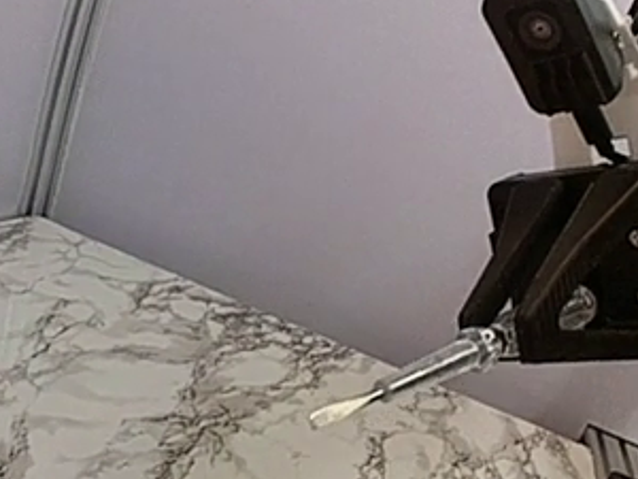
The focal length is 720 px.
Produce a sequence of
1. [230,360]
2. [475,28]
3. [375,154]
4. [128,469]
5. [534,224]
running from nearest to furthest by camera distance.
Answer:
[534,224] → [128,469] → [230,360] → [475,28] → [375,154]

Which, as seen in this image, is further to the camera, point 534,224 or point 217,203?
point 217,203

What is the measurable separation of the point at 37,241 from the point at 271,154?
28.0 centimetres

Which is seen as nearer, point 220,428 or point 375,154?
point 220,428

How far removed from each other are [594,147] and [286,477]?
0.326m

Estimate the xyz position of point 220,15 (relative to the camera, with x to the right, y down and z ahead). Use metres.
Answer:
(-0.111, -0.259, 0.799)

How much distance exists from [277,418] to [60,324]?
205mm

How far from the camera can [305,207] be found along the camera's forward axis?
2.619 feet

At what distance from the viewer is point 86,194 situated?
0.878m

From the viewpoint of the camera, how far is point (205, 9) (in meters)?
0.802

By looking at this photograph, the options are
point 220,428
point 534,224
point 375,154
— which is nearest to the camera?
point 534,224

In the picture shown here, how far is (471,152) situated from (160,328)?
36.3cm

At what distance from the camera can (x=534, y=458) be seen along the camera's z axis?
63.2 cm

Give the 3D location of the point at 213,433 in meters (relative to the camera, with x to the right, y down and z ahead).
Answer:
(-0.076, 0.140, 0.504)

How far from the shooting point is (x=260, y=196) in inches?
31.94

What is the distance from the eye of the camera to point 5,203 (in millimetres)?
834

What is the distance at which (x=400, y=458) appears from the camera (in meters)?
0.558

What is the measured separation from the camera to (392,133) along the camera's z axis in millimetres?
760

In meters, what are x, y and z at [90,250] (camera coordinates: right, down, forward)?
(-0.259, 0.010, 0.789)

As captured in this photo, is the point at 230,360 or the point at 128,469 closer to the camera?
the point at 128,469

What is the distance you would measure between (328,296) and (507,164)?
0.245 m

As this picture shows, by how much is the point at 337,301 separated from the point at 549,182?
0.562 meters

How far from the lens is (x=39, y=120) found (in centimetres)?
84.9
